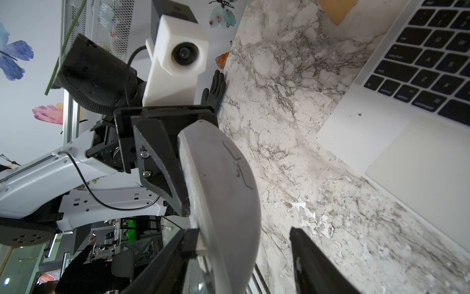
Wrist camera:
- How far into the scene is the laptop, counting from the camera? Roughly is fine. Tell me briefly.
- The distance between the lens and the laptop is 20 cm.
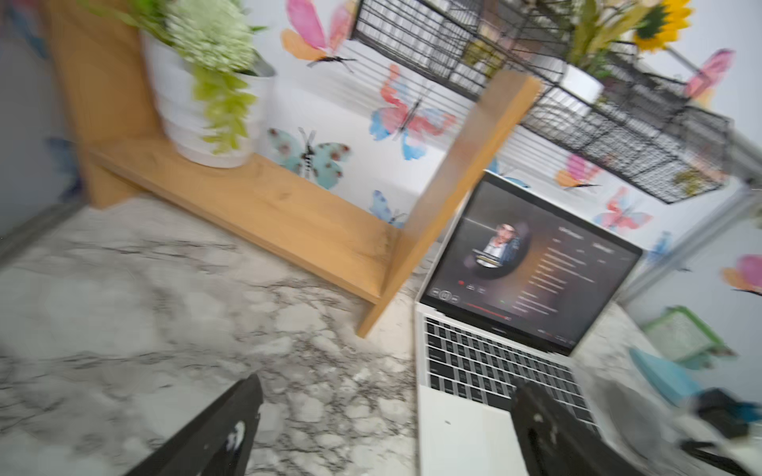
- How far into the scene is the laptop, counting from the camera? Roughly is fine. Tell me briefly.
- The distance between the lens and the laptop is 40 cm.
